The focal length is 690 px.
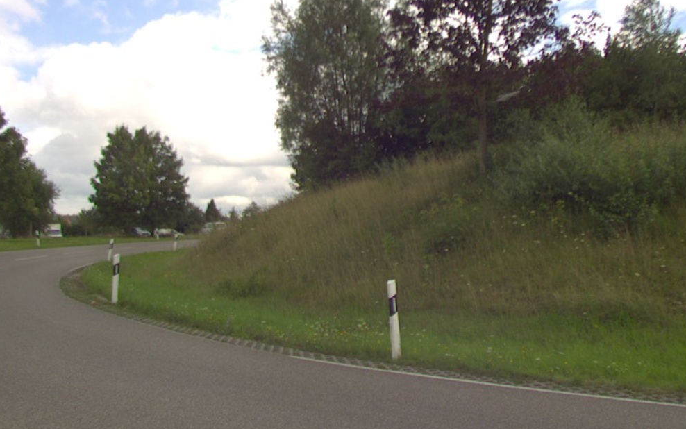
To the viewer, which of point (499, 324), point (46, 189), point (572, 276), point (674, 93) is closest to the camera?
point (499, 324)

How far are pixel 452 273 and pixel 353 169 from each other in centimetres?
1339

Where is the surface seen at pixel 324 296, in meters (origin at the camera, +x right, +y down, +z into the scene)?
(-0.41, 1.77, 15.34)

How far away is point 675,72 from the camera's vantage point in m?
26.2

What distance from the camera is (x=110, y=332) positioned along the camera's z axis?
11.0 metres

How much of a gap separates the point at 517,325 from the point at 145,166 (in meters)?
62.8

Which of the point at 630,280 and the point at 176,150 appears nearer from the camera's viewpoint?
the point at 630,280

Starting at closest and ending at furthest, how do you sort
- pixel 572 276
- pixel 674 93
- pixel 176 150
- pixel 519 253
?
1. pixel 572 276
2. pixel 519 253
3. pixel 674 93
4. pixel 176 150

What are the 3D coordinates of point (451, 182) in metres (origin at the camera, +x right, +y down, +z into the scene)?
(2.86, -0.81, 18.34)

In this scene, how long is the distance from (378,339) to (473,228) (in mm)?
5294

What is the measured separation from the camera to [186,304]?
1527 cm

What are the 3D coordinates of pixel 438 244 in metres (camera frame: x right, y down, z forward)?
(2.11, 0.63, 15.41)

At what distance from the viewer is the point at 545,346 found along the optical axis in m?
10.6

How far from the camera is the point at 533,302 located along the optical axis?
1246cm

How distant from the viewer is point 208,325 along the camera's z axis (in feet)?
39.9

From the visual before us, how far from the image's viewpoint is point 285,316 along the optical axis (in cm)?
1447

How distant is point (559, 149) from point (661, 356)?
22.2ft

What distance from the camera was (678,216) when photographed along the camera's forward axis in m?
13.8

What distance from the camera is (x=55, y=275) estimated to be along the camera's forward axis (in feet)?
78.2

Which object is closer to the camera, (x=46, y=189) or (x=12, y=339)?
(x=12, y=339)

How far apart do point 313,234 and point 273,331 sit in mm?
7761

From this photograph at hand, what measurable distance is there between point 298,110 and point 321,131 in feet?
4.65
